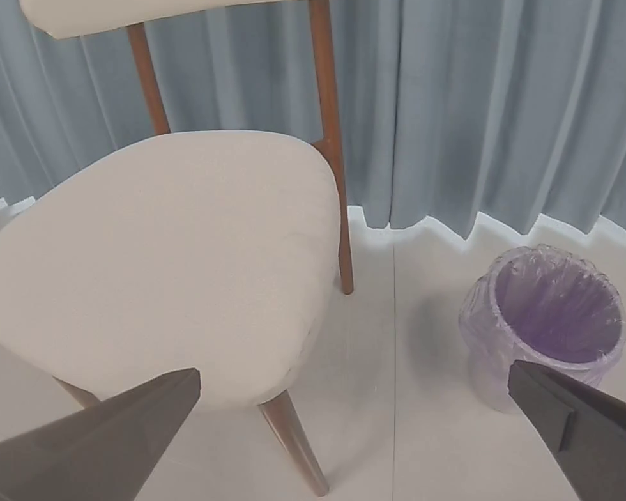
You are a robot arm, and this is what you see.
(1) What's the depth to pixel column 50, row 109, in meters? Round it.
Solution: I'd estimate 0.80 meters.
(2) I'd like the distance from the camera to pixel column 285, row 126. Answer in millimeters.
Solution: About 774 millimeters.
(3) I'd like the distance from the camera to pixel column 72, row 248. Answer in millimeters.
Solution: Close to 290 millimeters.
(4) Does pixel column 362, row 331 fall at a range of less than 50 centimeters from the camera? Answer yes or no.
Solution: No.
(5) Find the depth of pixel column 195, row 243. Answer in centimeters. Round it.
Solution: The depth is 28 centimeters.
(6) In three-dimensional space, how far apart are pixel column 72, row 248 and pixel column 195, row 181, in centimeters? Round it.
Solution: They're about 15 centimeters apart.
